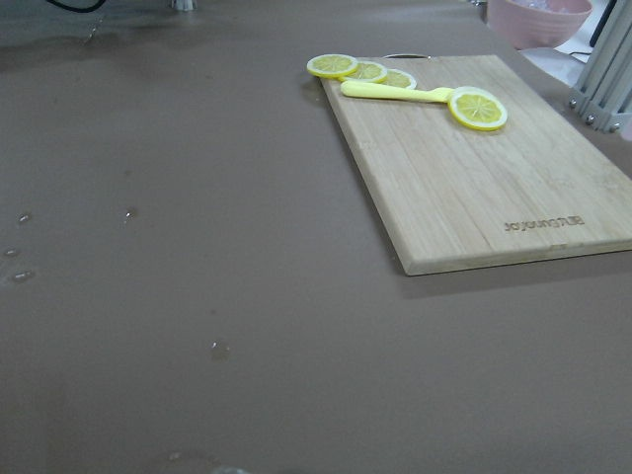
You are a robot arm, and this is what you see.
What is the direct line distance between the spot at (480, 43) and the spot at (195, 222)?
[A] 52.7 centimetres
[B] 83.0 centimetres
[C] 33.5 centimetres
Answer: A
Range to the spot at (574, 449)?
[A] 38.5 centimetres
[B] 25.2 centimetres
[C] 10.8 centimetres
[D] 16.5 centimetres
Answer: B
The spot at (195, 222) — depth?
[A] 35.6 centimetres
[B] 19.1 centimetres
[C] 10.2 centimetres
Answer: A
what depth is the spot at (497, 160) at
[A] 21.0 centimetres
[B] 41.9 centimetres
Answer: B
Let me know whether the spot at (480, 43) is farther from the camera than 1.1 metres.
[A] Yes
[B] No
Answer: B
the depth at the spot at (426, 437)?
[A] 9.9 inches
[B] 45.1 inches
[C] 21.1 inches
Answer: A
